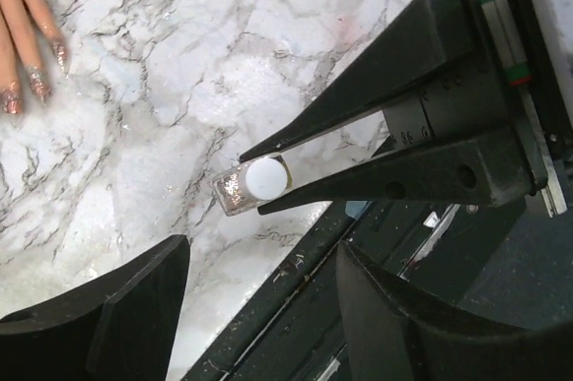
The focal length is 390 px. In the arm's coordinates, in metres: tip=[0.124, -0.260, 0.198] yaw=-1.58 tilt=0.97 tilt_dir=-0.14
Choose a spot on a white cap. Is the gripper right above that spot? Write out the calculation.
White cap: pixel (265, 176)
Spot straight below the gripper: (229, 241)
Error right in the image ≈ 0.001 m
Error up in the image ≈ 0.027 m
Image right, in the arm's axes = (cos(yaw), sin(yaw)) = (cos(-1.58), sin(-1.58)) = (-0.009, -1.000)
Image up, in the arm's axes = (-sin(yaw), cos(yaw)) = (1.000, -0.009)
Move = error right × image right + error up × image up = 0.001 × (-0.009, -1.000) + 0.027 × (1.000, -0.009) = (0.027, -0.001) m
Goal = tip + move = (0.124, -0.260) + (0.027, -0.001) = (0.151, -0.261) m
Distance to move = √(0.027² + (-0.001)²) = 0.027 m
Lined up (within 0.02 m)? 0.027 ≥ 0.02, so no
